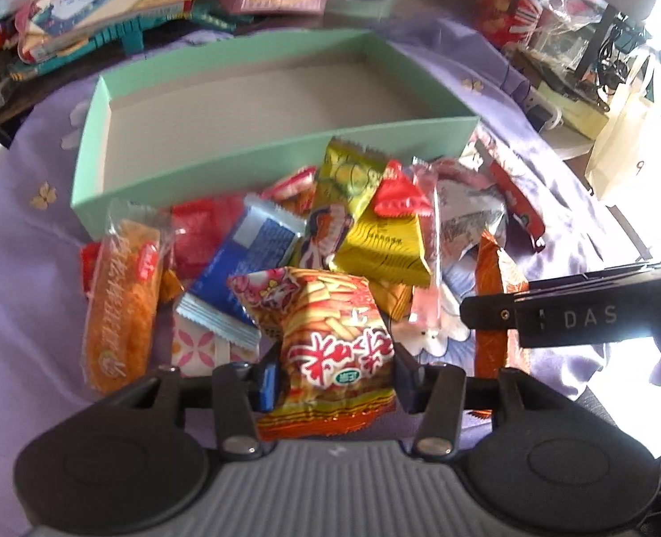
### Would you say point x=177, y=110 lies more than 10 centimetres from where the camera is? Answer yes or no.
yes

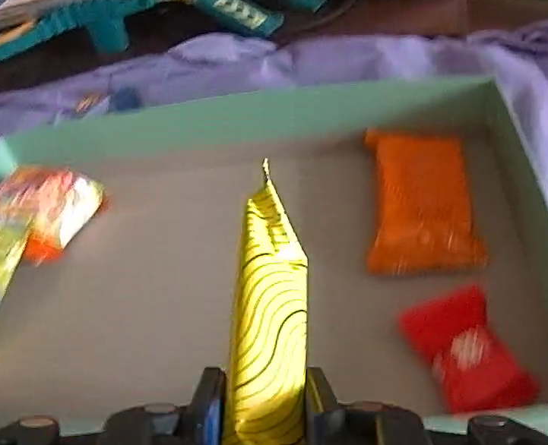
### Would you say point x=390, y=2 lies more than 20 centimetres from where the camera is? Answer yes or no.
yes

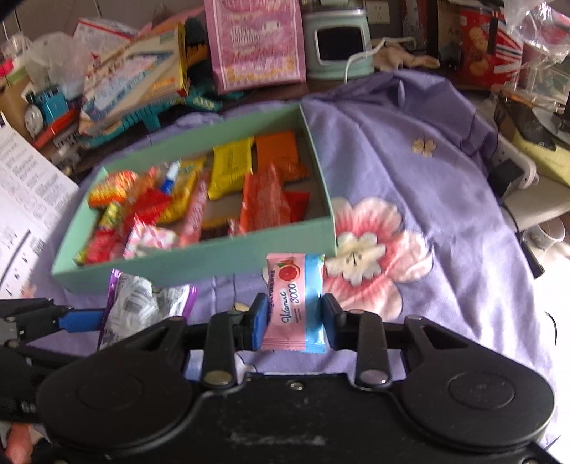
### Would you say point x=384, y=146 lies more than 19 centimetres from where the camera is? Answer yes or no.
yes

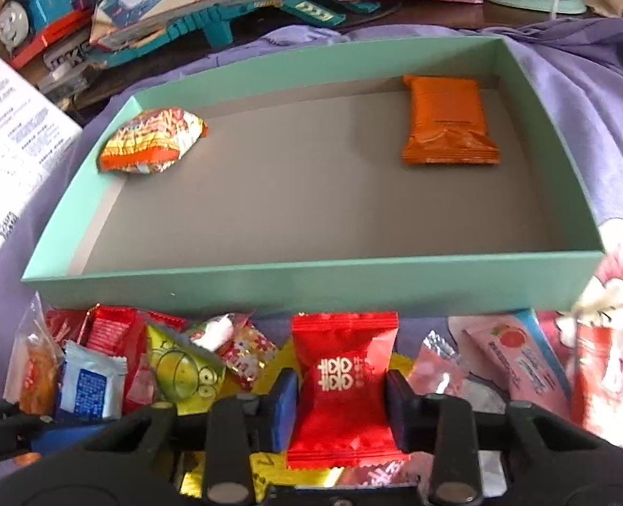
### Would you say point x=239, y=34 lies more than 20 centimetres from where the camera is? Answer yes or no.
yes

